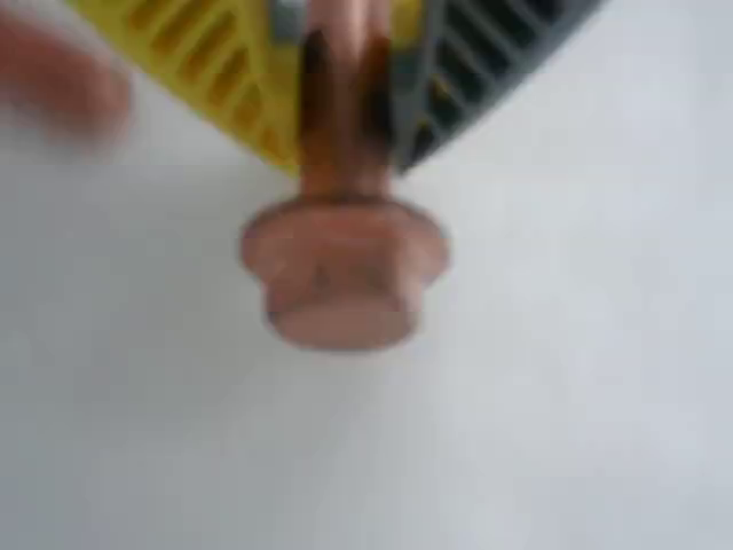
What distance separates the spot at pixel (347, 155) from the camera (centimeters)? Digits only.
Answer:
8.5
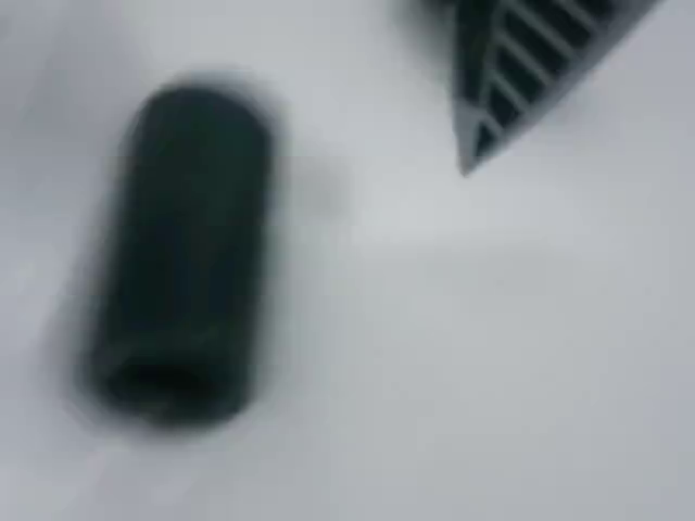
What distance separates the spot at pixel (495, 195) from the camera (centimeters)? Digits only.
Answer:
12.9
